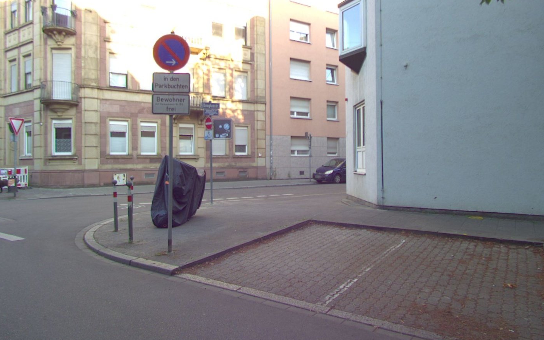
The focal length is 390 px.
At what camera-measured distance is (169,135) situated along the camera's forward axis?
22002mm

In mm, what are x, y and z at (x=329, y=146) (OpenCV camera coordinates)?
(4384, -1758, 29783)

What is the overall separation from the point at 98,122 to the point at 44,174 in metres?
3.68

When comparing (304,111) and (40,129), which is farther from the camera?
(304,111)

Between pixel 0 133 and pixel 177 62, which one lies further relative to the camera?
pixel 0 133

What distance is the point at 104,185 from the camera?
1988 centimetres

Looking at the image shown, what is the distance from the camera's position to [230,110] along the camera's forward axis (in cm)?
2446

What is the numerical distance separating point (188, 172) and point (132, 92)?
1391cm

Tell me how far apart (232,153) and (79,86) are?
968cm

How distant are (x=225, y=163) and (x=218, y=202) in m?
9.91

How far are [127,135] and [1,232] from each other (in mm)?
13567

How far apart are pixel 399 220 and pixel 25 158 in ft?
65.1

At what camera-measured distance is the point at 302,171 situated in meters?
27.9

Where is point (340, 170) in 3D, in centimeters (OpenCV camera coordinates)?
(434, 1, 2499)

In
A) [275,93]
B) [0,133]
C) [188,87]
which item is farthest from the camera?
[275,93]

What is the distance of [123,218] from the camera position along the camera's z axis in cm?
993

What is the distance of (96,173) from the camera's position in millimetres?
19647

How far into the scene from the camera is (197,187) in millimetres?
9309

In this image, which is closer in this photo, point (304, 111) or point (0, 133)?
point (0, 133)

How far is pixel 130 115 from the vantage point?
20.8 meters

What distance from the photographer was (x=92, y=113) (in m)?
19.5

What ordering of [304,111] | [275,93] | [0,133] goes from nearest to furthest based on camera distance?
[0,133]
[275,93]
[304,111]

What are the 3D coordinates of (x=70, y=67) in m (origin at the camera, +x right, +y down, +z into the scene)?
(-10.33, -5.11, 19.10)
